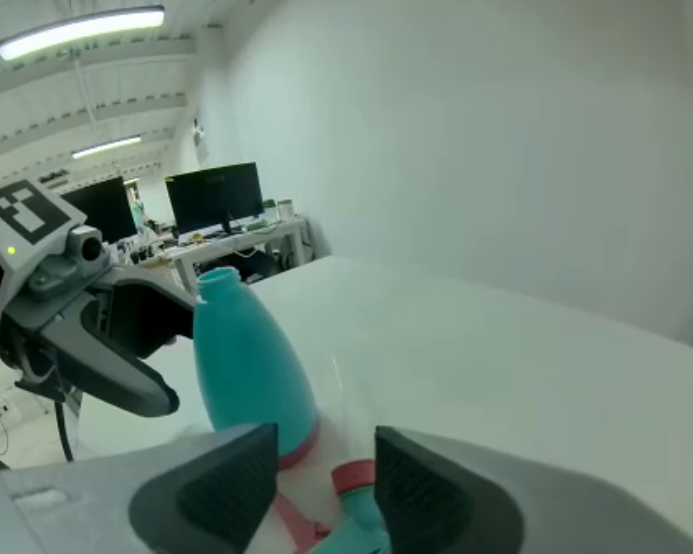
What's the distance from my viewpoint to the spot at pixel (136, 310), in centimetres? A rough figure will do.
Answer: Roughly 17 cm from the viewpoint.
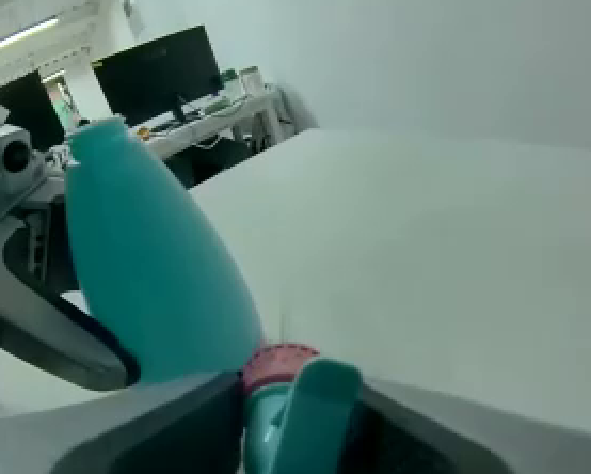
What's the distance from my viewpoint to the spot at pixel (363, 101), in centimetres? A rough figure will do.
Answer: Roughly 133 cm from the viewpoint.
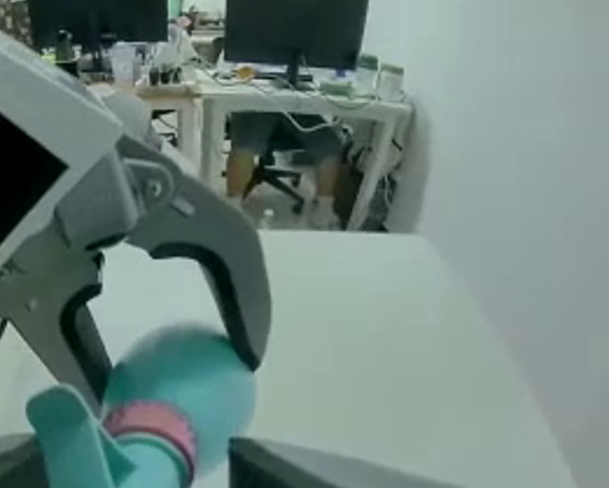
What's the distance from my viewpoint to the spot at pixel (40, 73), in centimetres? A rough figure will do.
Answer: Roughly 8 cm from the viewpoint.
